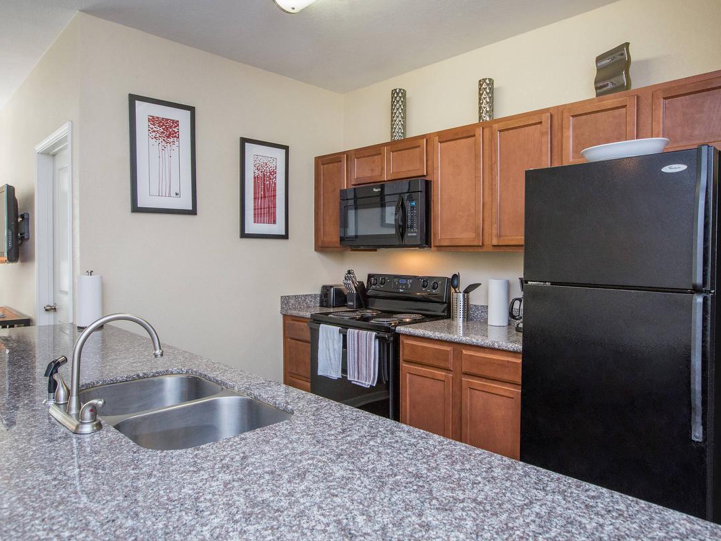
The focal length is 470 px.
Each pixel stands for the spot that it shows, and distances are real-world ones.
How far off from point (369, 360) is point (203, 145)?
1797 millimetres

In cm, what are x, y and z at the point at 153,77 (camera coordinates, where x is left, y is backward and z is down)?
(128, -290, -119)

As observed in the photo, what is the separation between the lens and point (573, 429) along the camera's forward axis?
71.0 inches

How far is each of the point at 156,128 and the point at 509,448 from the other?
2696 millimetres

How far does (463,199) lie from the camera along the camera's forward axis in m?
2.80

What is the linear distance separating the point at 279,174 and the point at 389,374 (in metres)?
1.78

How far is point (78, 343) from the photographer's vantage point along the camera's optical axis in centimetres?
115

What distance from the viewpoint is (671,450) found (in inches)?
61.8

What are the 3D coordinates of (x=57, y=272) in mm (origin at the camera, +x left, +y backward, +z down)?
(2237, -3462, 17)

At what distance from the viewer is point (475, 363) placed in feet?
7.76

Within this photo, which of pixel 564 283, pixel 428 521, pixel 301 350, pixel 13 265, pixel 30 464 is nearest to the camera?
pixel 428 521

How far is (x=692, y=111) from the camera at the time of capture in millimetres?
2004

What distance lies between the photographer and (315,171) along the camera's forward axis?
3.82 metres

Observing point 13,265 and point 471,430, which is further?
point 13,265

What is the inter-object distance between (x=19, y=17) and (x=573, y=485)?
3.51m

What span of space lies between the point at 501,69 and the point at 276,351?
8.26ft

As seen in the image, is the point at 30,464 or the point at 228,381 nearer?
the point at 30,464

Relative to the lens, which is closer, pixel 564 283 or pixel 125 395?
pixel 125 395

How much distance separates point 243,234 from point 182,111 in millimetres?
894

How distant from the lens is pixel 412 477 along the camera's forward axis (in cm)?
84

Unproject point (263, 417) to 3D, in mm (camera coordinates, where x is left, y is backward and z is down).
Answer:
(274, -1332, 417)

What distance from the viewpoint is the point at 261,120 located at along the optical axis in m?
3.48

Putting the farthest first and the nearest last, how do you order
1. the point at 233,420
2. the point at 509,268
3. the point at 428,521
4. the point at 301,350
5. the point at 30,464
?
the point at 301,350
the point at 509,268
the point at 233,420
the point at 30,464
the point at 428,521
